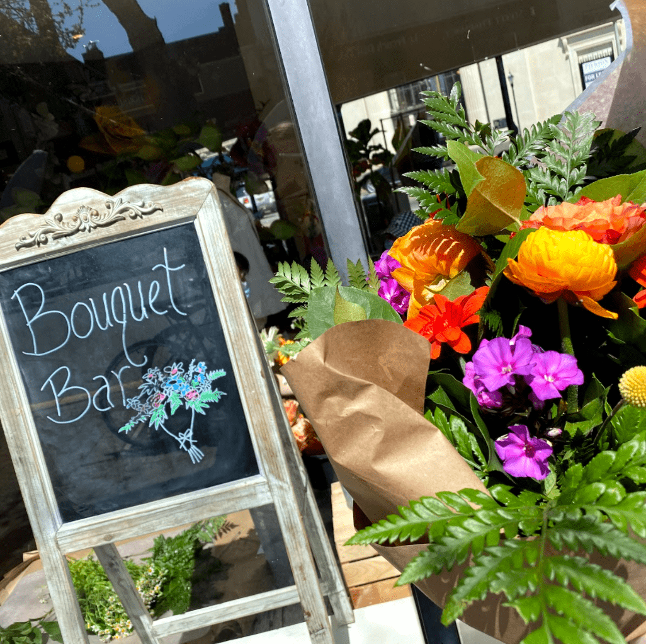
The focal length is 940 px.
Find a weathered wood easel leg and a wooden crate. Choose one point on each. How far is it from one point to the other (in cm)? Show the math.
Weathered wood easel leg: at (311, 512), depth ≈ 109.9 cm
Wooden crate: at (362, 561), depth ≈ 116.7 cm
Offset across the image ≈ 9.7 cm
Depth offset = 116.7 − 109.9 = 6.8 cm
Total distance = √(offset across the image² + depth offset²) = √(9.7² + 6.8²) = 11.8 cm
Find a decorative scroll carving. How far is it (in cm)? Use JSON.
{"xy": [86, 220], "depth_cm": 94.2}
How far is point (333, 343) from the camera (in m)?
0.600
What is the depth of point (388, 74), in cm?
161.9
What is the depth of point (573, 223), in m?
0.610
